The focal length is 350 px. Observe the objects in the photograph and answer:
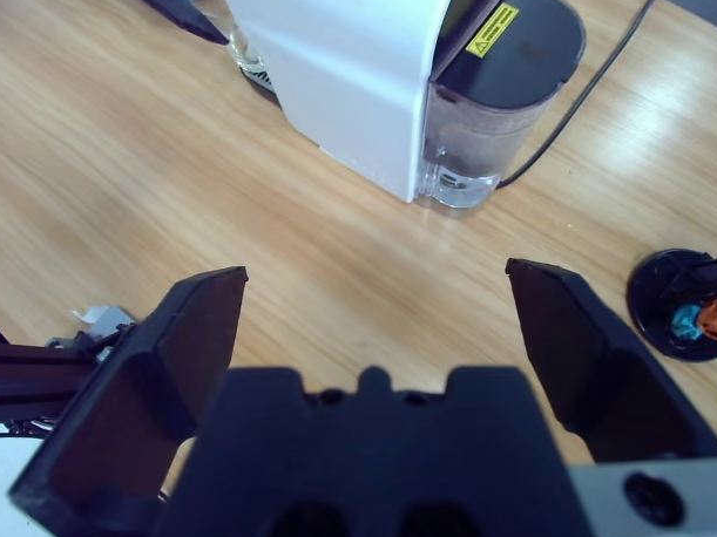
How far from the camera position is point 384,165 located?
0.340m

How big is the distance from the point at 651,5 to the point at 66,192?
29.73 inches

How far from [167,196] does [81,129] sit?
161mm

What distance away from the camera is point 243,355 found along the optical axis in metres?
0.353

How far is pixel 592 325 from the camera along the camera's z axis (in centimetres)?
7.6

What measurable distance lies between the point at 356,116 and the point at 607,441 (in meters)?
0.290

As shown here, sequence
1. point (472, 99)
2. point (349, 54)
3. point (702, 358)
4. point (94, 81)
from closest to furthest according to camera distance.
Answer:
point (472, 99)
point (349, 54)
point (702, 358)
point (94, 81)

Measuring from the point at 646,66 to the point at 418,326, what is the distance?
1.343 ft

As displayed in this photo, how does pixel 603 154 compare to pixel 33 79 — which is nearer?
pixel 603 154

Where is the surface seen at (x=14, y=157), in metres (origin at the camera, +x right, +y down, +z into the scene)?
(-0.436, -0.141, 0.452)

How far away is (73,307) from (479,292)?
1.424 feet

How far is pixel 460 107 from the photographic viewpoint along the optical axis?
222 millimetres

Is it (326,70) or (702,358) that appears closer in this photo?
(326,70)

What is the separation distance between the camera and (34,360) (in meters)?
0.269

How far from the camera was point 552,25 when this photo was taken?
0.221 metres

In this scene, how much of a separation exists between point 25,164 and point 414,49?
50.9 centimetres

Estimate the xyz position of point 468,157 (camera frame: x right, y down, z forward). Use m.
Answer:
(0.084, -0.085, 0.268)

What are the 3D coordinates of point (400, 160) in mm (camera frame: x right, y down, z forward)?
(37, -95, 310)

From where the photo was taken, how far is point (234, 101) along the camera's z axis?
43.9 centimetres

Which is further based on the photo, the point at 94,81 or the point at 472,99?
the point at 94,81

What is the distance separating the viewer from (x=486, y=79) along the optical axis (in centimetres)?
21.6

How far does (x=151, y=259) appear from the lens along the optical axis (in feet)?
1.287

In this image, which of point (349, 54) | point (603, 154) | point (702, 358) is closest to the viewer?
point (349, 54)
